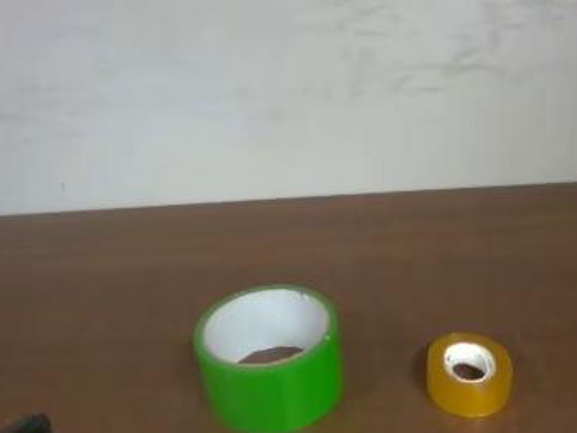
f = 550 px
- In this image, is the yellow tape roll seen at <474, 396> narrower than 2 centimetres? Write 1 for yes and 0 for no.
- 0
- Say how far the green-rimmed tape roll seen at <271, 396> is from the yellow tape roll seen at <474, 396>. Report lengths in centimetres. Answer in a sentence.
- The real-world distance between the green-rimmed tape roll seen at <271, 396> and the yellow tape roll seen at <474, 396> is approximately 11.9 centimetres.
